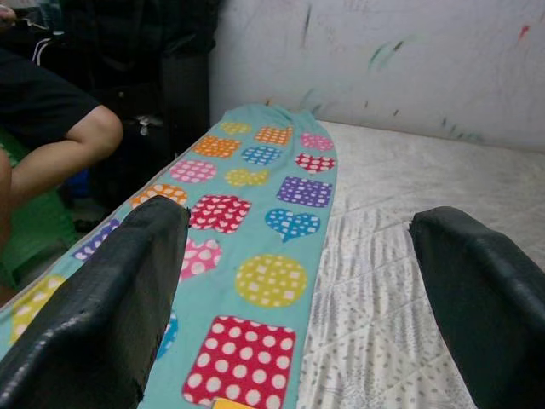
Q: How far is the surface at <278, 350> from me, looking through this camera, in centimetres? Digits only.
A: 49.9
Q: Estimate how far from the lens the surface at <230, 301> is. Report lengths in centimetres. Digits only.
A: 57.0
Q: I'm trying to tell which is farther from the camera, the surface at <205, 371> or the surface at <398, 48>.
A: surface at <398, 48>
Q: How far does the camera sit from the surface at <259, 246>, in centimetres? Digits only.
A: 68.9
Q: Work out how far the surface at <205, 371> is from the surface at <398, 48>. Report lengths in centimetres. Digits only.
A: 119.4
